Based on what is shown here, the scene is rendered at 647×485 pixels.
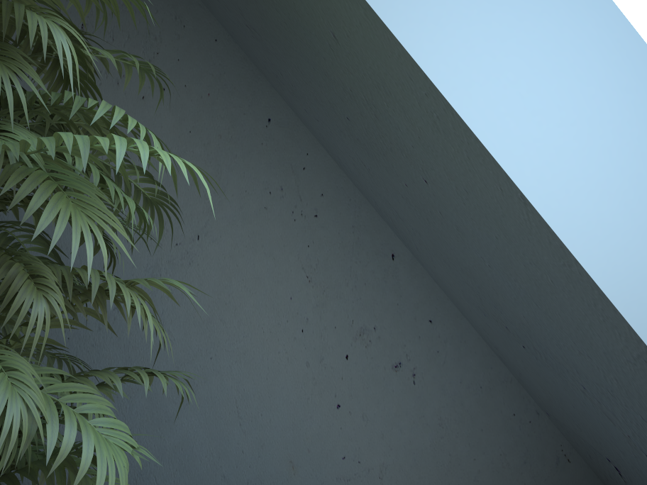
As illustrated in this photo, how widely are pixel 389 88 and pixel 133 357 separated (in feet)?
4.30

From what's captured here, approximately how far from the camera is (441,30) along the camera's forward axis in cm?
101

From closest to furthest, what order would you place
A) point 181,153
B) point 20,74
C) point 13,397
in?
1. point 13,397
2. point 20,74
3. point 181,153

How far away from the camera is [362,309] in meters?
2.13

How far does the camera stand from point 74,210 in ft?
2.83

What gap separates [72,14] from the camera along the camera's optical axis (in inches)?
80.2

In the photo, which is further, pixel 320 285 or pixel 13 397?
pixel 320 285

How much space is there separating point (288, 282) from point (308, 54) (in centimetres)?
85

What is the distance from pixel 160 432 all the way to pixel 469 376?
1.05 meters

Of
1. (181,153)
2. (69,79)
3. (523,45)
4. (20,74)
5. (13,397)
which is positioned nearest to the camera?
(13,397)

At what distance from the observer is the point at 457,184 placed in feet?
4.13

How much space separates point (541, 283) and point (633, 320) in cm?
24

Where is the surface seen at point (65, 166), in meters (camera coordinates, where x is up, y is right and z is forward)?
(0.12, -0.40, 0.98)

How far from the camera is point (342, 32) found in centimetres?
119

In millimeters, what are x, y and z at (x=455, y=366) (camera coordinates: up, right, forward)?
(-426, 451, 2154)

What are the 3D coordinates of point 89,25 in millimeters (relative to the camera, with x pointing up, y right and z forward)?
(703, -758, 2042)

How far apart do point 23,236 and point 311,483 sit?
1.27 meters

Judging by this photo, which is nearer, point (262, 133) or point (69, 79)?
point (69, 79)

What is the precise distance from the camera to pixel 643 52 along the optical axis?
3.43ft

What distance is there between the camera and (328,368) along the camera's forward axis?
6.92 feet

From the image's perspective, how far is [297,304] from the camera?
210 cm

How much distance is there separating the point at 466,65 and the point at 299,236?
1165mm
